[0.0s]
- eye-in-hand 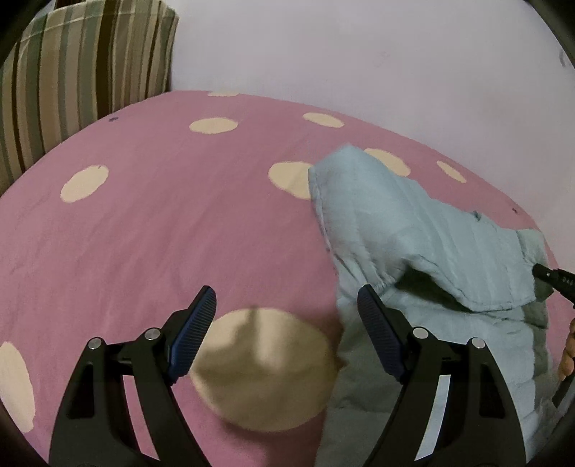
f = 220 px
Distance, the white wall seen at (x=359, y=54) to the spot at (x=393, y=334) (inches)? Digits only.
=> 28.3
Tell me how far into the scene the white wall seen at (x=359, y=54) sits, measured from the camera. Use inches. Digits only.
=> 18.6
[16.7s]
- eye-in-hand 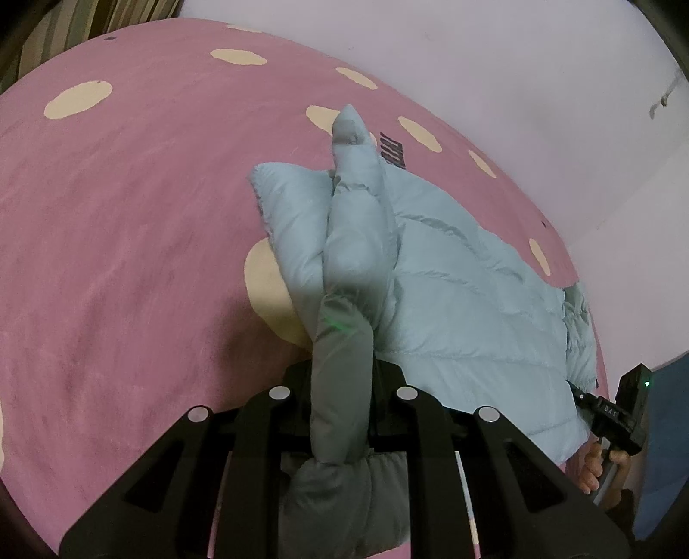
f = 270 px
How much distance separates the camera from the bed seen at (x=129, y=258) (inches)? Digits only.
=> 4.7
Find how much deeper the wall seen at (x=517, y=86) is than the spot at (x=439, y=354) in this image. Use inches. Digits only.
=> 11.7
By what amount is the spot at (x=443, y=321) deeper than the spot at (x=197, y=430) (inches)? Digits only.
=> 3.8
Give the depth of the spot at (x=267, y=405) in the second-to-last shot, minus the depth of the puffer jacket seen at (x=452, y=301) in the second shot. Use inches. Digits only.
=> -2.4
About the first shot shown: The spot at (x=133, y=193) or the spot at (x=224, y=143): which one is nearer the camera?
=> spot at (x=133, y=193)
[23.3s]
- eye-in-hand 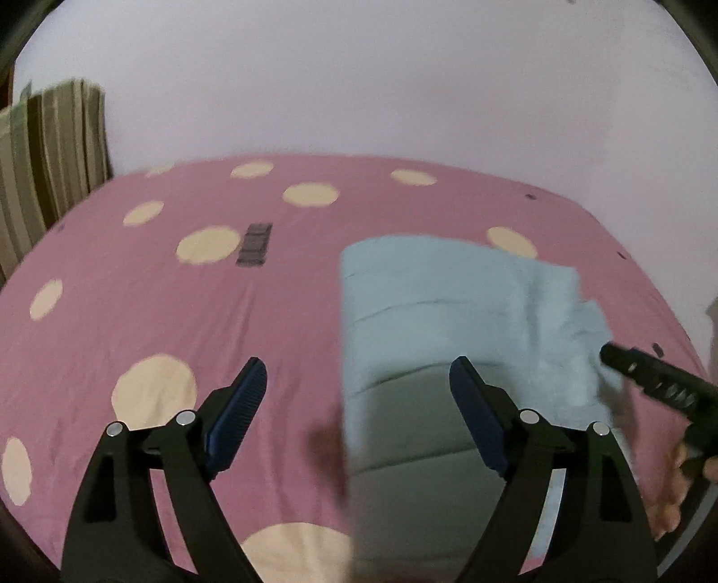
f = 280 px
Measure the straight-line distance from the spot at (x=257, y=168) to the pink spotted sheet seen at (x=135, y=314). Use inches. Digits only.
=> 18.1
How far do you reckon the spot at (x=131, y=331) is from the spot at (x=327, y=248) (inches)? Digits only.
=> 11.4
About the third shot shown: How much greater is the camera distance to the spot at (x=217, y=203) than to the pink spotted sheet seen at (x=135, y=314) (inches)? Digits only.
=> 8.1
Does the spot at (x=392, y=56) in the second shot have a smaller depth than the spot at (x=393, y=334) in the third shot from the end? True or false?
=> false
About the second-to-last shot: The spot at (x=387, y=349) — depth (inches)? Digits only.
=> 5.3
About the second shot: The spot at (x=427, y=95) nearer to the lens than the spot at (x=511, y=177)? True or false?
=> true
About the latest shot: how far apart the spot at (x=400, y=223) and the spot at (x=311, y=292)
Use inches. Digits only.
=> 8.4
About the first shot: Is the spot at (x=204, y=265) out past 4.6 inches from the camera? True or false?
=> true
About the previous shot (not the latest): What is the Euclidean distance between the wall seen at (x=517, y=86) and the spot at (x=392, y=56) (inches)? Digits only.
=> 13.8
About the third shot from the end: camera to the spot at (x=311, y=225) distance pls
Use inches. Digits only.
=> 10.0
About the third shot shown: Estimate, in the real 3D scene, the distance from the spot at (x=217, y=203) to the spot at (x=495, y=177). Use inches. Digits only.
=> 29.0
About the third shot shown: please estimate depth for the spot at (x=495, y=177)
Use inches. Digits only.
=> 27.4
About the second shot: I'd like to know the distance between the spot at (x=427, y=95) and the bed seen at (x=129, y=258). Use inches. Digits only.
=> 28.4
